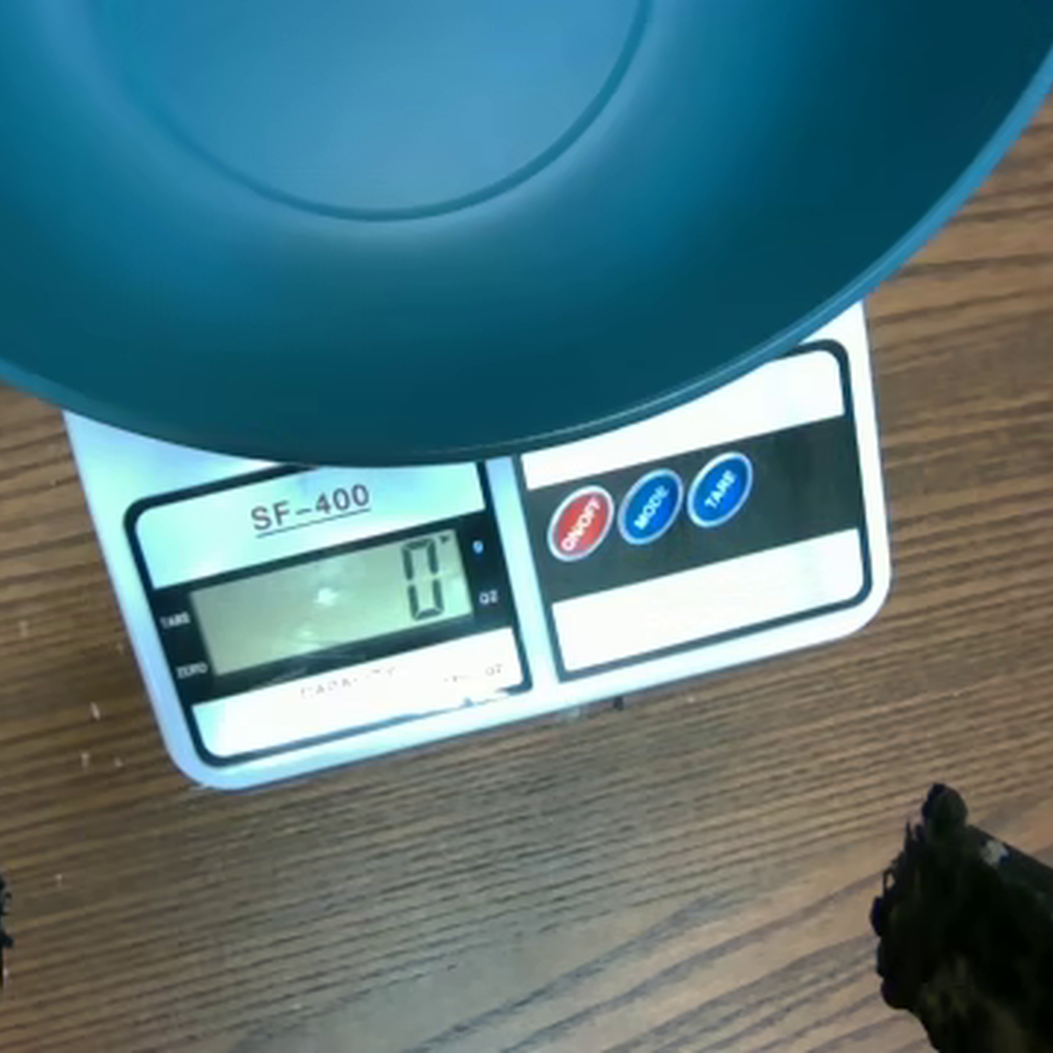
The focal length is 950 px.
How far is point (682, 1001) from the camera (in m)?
0.219
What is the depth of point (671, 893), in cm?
21.6
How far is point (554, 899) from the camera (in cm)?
21.4
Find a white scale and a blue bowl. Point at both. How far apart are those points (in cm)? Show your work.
White scale: pixel (378, 609), depth ~ 18.7 cm
Blue bowl: pixel (358, 232), depth ~ 17.2 cm
Offset across the image ~ 7.0 cm
Depth offset = 18.7 - 17.2 = 1.5 cm
Total distance = sqrt(offset across the image**2 + depth offset**2) = sqrt(7.0**2 + 1.5**2) = 7.2 cm
